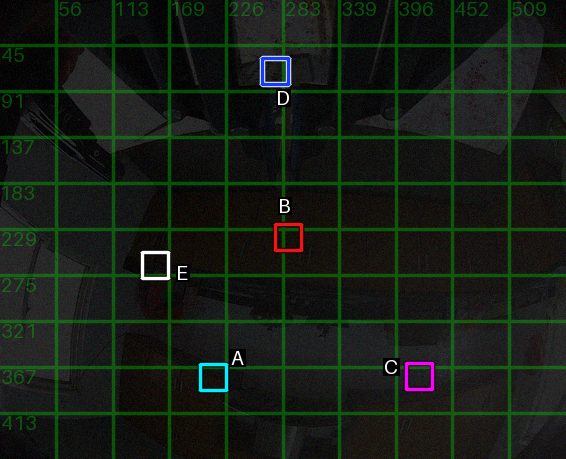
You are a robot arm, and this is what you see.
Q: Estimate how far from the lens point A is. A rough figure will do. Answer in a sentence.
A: Seen from the camera, point A lies at a depth of 1.3 m.
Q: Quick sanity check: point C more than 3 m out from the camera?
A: No.
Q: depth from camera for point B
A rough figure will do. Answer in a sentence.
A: The distance between the camera and point B comes out to 1.4 m.
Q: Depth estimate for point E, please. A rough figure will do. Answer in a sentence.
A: Point E appears at a camera distance of 1.5 m.
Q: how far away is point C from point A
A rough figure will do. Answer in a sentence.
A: distance from point A to point C is roughly 1.7 m
